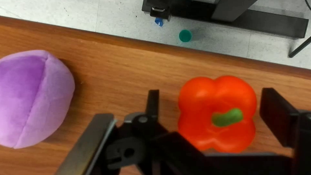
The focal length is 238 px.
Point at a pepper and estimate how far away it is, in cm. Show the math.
Location: (217, 101)
Edges: (180, 112), (254, 114)
Span in pixels = sqrt((254 - 180)**2 + (114 - 112)**2) = 74 px
True span ~ 4.8 cm
Depth = focal length * true span / span in pixels = 238 * 4.8 / 74 = 15.4 cm
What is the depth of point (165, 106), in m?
0.19
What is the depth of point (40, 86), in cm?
15.9
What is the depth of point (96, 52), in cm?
19.0
